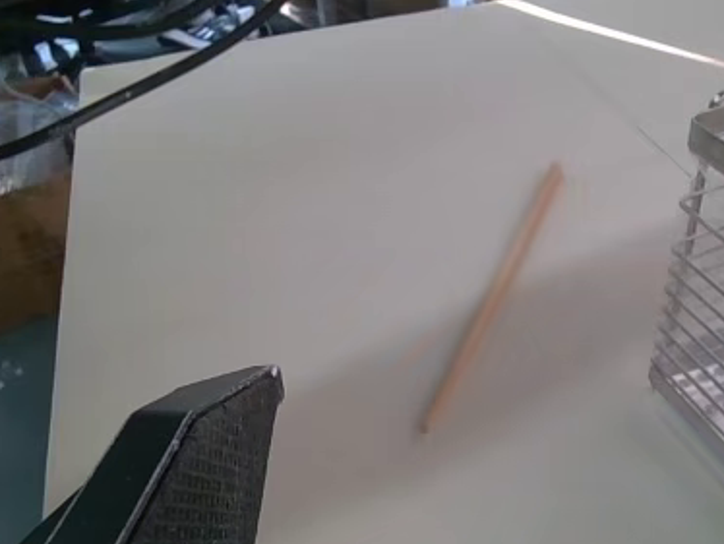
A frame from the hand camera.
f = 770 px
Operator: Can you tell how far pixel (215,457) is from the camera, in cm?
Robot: 7.9cm.
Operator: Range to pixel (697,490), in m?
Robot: 0.297m.
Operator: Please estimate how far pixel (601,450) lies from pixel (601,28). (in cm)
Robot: 47.4cm.
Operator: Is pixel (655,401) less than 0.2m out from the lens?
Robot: No.
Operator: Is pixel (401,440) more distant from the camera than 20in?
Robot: No.
